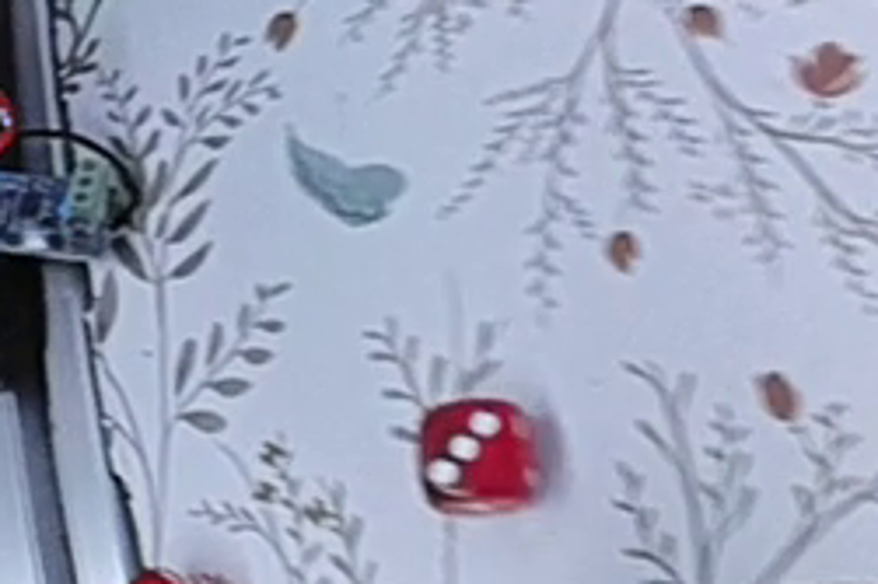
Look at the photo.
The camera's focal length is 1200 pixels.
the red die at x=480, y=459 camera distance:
17.6 cm
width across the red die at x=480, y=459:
1.9 cm
